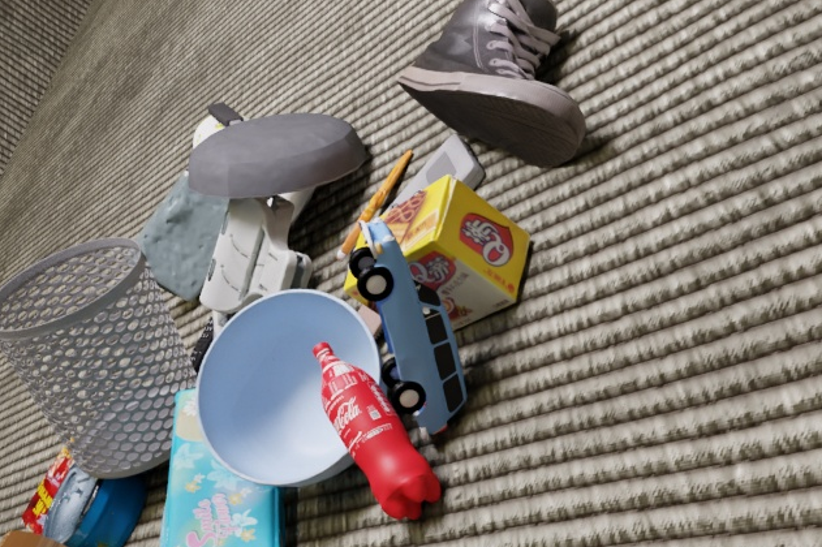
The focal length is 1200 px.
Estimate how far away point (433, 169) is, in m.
0.999
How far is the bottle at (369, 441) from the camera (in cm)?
81.2
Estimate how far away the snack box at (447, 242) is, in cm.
86.1
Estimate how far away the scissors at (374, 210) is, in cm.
108.2
